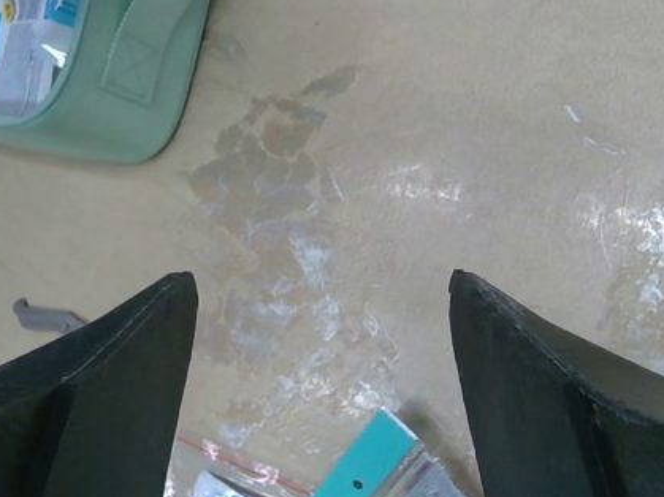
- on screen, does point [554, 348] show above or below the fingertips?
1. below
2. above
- 1
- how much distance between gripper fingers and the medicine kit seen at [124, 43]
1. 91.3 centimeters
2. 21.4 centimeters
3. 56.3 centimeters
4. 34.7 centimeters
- 2
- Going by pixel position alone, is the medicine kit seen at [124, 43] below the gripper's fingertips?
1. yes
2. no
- 2
